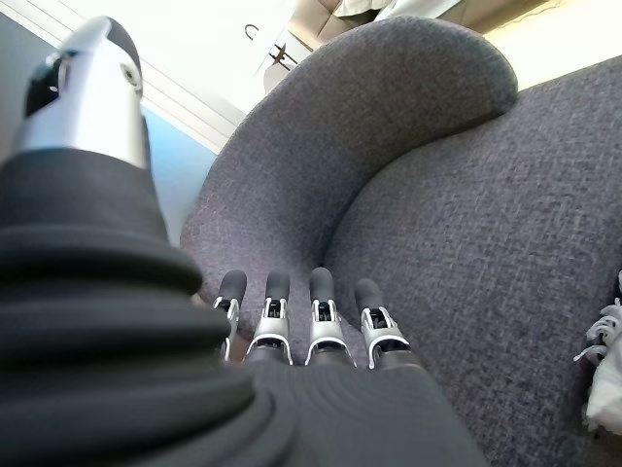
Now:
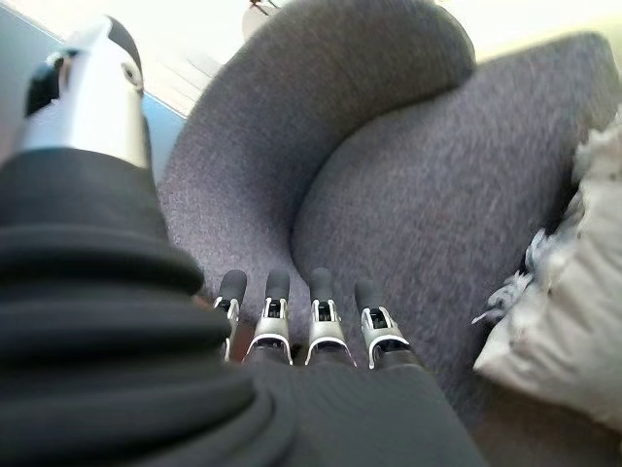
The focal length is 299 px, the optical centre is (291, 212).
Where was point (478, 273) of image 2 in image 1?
[573, 301]
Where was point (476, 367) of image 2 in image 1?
[590, 415]
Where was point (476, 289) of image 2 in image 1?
[573, 320]
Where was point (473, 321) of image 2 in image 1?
[574, 359]
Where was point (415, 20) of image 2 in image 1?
[457, 52]
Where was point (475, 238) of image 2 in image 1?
[562, 261]
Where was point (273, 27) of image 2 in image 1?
[308, 68]
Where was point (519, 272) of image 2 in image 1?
[619, 300]
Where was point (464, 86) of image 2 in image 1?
[510, 112]
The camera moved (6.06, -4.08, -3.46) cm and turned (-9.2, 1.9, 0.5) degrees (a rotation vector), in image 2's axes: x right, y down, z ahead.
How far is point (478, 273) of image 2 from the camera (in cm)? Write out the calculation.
In image 1: (573, 301)
Lens distortion: too large to triangulate
Depth by eye ≈ 40.3 cm
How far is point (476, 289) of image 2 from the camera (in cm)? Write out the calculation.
In image 1: (573, 320)
Lens distortion: too large to triangulate
Depth by eye ≈ 39.9 cm
